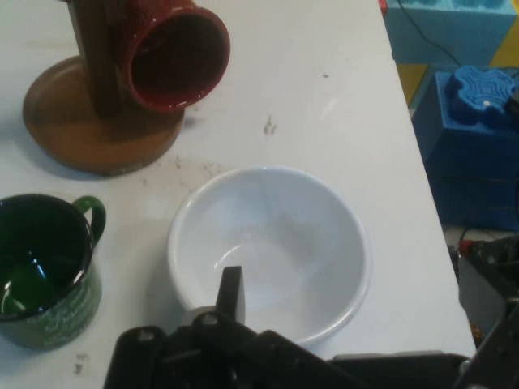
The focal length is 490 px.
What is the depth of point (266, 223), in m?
0.399
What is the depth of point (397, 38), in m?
1.146
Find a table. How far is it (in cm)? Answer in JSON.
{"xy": [323, 97], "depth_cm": 54.1}
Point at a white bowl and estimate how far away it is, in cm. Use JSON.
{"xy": [271, 243], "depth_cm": 40.3}
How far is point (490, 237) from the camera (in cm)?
112.3
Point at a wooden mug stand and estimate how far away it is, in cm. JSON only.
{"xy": [97, 133], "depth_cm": 46.6}
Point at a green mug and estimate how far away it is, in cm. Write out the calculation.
Location: (45, 272)
Edge pixels: (50, 196), (50, 348)
Size in the image = 348 - 196 = 152 px
Physical size ≈ 10.7 cm
Distance = focal length × physical size / size in the image = 490 × 10.7 / 152 = 34.5 cm
